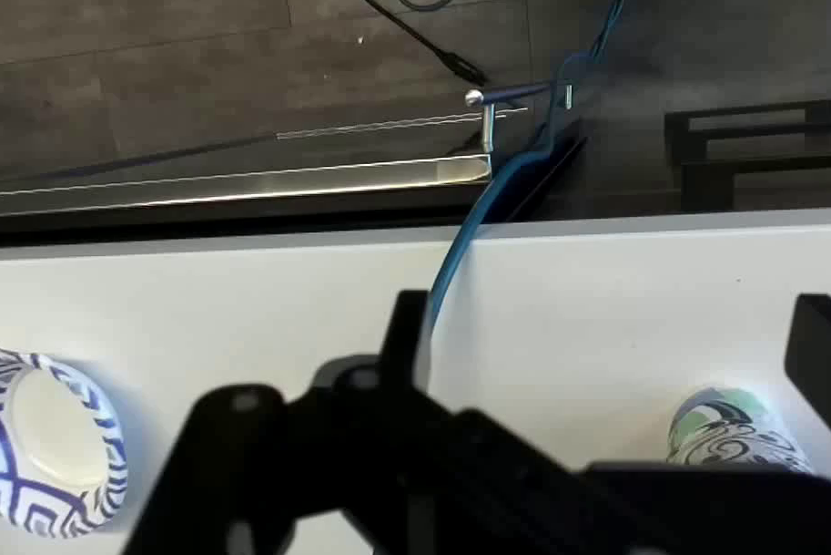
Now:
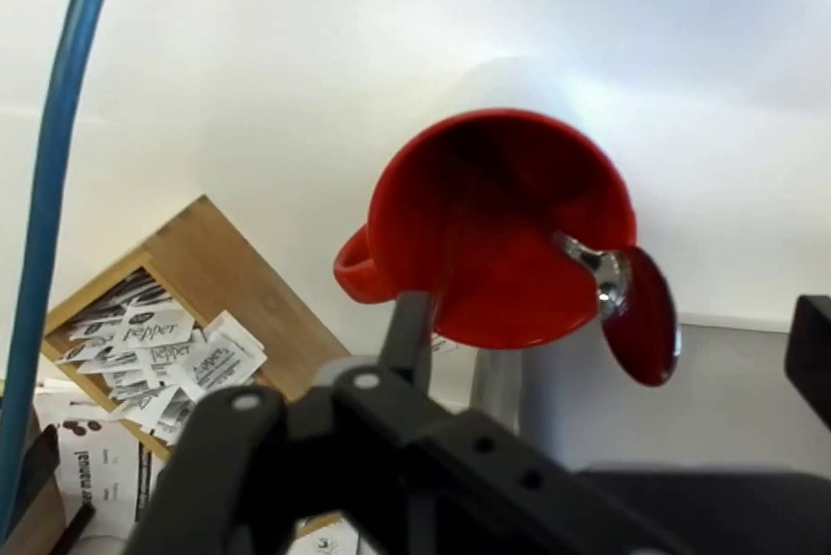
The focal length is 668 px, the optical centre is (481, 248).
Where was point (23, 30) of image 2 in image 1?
out of view
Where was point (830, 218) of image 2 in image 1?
out of view
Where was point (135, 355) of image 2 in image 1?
out of view
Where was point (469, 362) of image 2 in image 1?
out of view
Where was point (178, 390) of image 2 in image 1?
out of view
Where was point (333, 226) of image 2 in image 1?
out of view
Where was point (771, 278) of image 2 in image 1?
out of view
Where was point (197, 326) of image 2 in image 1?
out of view
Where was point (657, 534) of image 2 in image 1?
on the gripper
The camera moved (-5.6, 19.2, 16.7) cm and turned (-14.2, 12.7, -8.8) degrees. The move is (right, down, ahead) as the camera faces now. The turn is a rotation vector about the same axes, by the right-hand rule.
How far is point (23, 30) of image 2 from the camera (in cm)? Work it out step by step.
Same point in image 1: out of view, so can't triangulate
Depth by eye: about 31.7 cm
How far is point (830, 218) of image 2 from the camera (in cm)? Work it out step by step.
Same point in image 1: out of view, so can't triangulate
Depth by eye: about 32.7 cm
